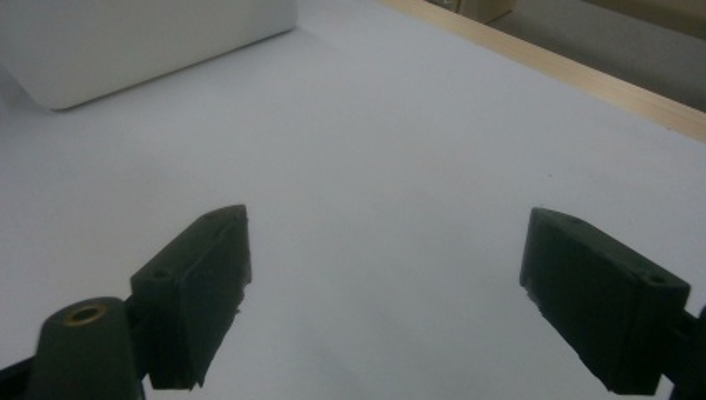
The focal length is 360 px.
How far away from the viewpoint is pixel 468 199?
0.798ft

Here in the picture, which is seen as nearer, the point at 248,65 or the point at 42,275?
the point at 42,275

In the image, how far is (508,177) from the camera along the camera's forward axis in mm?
254

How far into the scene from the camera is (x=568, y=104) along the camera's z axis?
0.305 metres

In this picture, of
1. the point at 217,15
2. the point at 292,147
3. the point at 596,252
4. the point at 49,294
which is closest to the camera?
the point at 596,252

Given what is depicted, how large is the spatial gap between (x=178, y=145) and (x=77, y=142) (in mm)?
79

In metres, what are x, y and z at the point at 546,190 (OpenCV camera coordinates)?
(0.133, -0.007, 0.246)

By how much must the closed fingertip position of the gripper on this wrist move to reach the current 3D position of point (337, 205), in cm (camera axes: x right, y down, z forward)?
(-1.9, -0.5, 12.9)

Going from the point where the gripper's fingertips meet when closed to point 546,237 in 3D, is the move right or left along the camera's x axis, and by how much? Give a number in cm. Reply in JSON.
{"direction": "right", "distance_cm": 3.9}

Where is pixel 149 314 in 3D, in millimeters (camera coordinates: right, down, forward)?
(-37, 21, 66)

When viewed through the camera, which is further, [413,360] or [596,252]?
[413,360]

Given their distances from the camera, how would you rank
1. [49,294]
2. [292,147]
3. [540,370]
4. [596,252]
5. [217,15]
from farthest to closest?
[217,15] → [292,147] → [49,294] → [540,370] → [596,252]

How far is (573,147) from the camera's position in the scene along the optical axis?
0.271 m

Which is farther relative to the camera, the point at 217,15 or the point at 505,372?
the point at 217,15

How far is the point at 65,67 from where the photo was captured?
0.278 metres

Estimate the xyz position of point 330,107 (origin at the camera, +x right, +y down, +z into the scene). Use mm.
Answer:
(-18, -79, 306)

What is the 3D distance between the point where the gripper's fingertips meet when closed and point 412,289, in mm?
103

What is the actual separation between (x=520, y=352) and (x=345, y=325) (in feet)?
0.291

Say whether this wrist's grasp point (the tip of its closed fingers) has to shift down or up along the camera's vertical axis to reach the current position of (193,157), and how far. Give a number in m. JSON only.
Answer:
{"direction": "up", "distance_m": 0.041}

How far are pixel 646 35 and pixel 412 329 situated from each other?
2.227 meters

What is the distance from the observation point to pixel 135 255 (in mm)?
215

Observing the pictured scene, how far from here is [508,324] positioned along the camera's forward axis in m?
0.188

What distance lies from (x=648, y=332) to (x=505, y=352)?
12.7cm

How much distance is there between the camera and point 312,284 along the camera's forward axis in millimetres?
206

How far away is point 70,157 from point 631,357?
33.3cm

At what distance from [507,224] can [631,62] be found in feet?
6.103

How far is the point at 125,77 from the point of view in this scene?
0.310m
